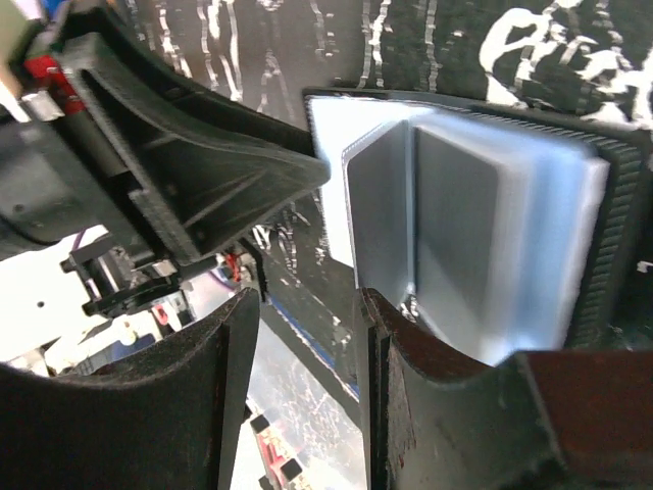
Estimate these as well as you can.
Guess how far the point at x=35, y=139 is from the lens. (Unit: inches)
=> 5.2 in
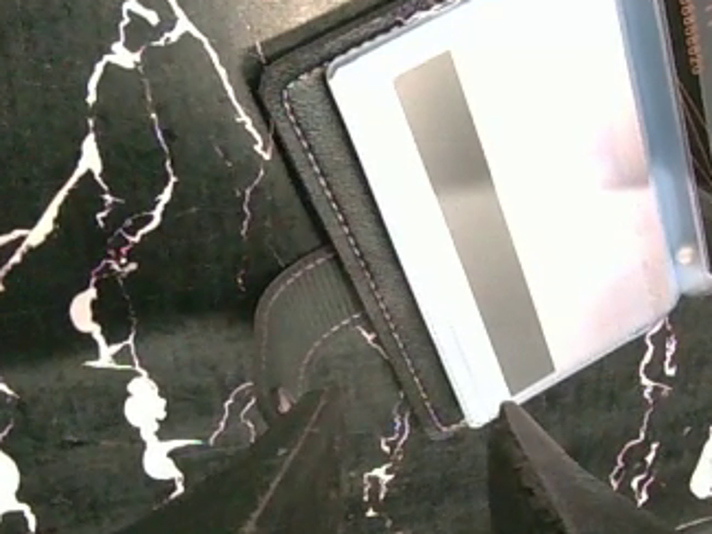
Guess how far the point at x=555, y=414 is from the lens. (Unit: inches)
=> 8.9 in
